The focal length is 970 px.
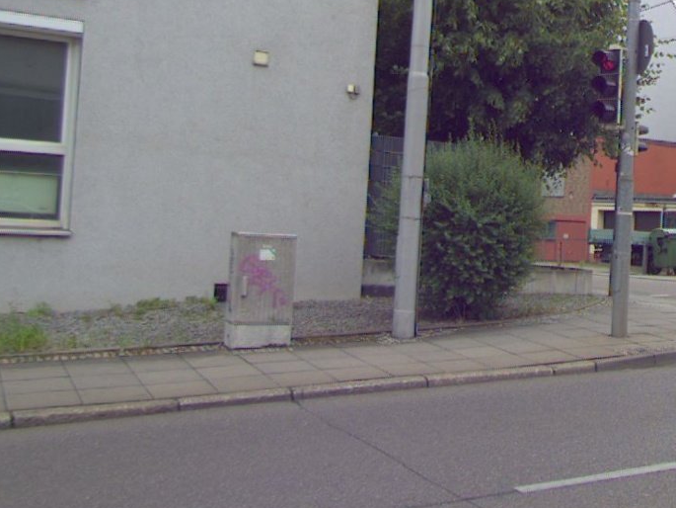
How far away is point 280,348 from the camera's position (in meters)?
9.61

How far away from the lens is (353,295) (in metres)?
13.3

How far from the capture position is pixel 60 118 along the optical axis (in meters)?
12.2

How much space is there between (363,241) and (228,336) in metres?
4.15

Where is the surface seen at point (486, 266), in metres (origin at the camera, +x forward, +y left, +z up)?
(11.16, -1.71, -0.15)

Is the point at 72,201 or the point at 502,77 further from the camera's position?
the point at 502,77

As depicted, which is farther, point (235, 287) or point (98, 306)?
point (98, 306)

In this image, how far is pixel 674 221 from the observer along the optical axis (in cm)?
2977

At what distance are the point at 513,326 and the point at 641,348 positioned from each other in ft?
5.39

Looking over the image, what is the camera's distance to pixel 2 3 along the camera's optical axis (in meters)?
11.8

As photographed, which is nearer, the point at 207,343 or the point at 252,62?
the point at 207,343

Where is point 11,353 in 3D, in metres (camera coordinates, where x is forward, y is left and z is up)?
(9.47, 2.83, -0.82)

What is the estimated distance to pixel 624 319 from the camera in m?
11.0

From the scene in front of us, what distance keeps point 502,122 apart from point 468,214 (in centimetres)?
410

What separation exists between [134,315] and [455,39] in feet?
17.9

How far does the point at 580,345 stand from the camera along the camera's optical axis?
959 cm

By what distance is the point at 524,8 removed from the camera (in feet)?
44.8

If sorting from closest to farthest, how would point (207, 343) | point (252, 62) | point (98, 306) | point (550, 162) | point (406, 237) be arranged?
1. point (207, 343)
2. point (406, 237)
3. point (98, 306)
4. point (252, 62)
5. point (550, 162)

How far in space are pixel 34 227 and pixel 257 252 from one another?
134 inches

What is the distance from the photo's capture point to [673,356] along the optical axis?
30.8ft

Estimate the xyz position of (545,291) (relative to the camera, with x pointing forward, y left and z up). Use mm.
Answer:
(13742, -2966, -529)

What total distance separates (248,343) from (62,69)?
4394 millimetres

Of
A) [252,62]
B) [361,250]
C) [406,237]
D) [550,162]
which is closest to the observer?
[406,237]
